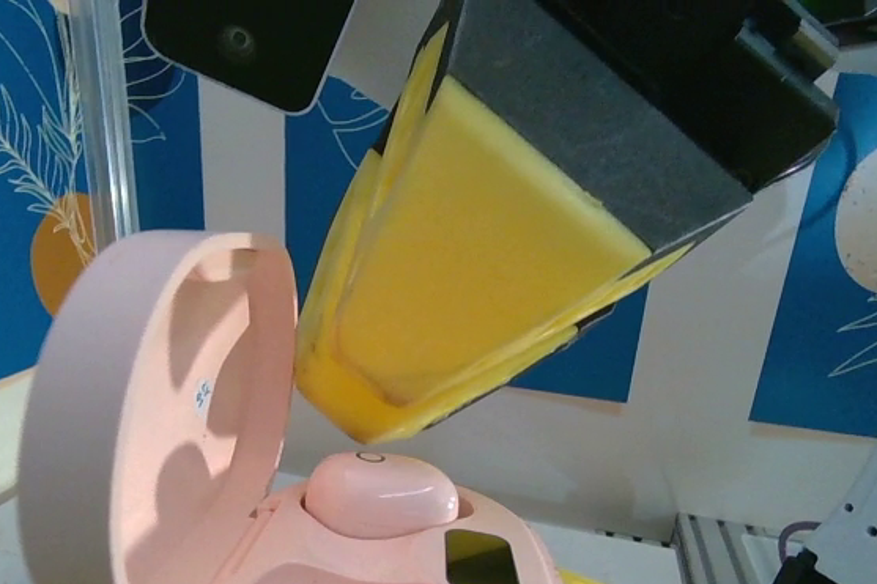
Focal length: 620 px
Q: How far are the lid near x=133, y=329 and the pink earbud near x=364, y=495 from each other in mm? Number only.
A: 40
